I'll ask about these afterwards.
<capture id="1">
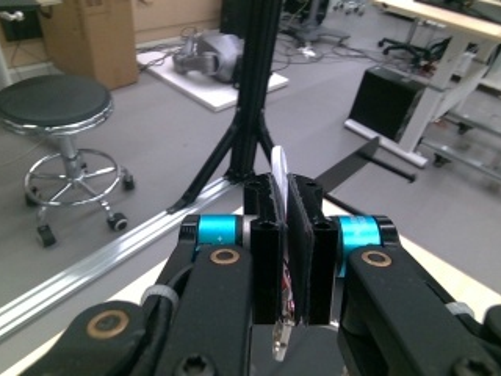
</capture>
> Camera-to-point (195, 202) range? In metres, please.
1.37 m.
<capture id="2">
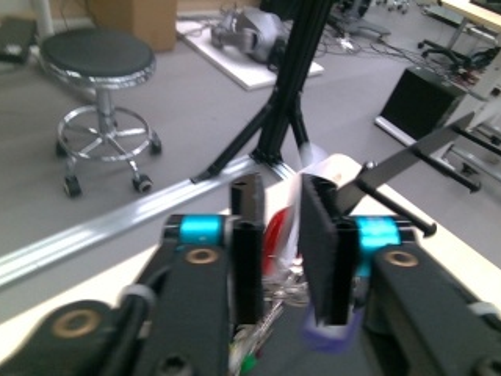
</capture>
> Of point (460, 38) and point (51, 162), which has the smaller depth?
Point (51, 162).
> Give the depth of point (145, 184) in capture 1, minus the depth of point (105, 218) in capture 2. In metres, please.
0.30 m.
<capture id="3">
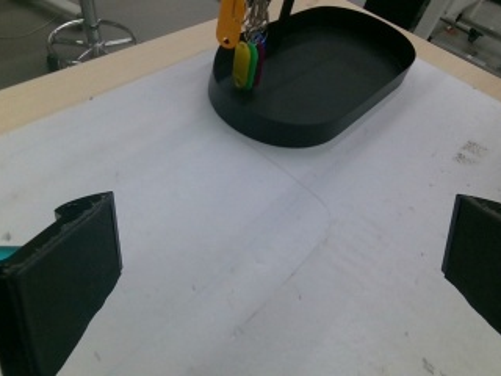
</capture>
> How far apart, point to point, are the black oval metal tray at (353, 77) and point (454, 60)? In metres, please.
0.24 m.
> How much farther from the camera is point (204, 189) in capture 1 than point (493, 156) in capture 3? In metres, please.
1.07 m.
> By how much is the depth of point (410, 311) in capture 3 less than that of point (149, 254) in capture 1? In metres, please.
0.94 m.
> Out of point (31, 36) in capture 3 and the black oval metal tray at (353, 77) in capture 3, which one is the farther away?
Point (31, 36) in capture 3.
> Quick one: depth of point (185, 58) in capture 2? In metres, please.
2.08 m.
